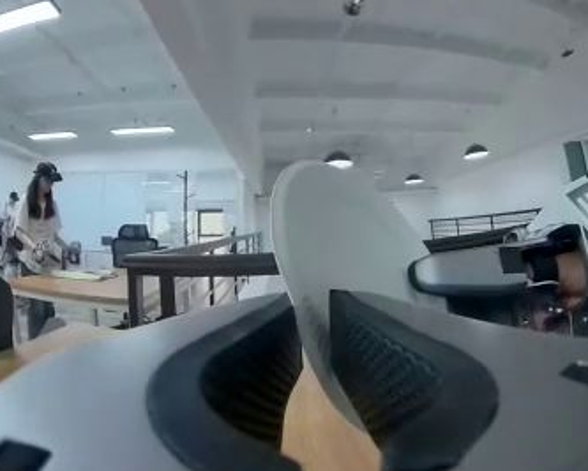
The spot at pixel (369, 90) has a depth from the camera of 441 cm.
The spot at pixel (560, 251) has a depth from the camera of 15 cm.
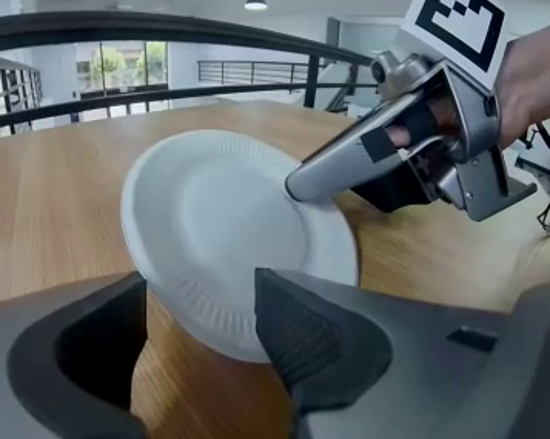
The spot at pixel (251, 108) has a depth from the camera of 61 cm.
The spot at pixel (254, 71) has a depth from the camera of 605 cm.
